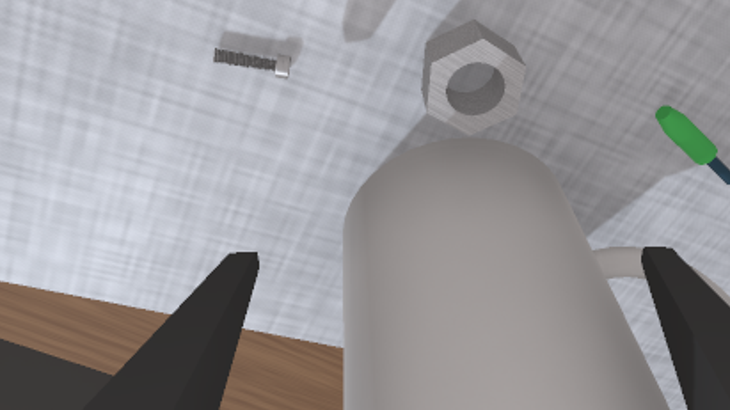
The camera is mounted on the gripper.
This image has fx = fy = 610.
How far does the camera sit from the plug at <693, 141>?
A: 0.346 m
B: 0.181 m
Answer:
B
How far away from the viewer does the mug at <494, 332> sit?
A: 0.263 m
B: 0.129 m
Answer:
B
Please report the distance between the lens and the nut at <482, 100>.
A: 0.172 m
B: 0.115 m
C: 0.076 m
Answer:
A
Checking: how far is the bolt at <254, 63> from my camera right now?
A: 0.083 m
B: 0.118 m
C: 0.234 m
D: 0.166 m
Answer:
D
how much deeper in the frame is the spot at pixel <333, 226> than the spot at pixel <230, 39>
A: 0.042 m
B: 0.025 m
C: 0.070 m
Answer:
A
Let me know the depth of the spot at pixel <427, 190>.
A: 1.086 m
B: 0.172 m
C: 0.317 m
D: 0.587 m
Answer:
B
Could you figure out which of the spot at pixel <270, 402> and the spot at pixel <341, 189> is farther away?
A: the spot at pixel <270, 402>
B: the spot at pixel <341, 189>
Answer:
A
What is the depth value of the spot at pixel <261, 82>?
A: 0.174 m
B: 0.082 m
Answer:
A
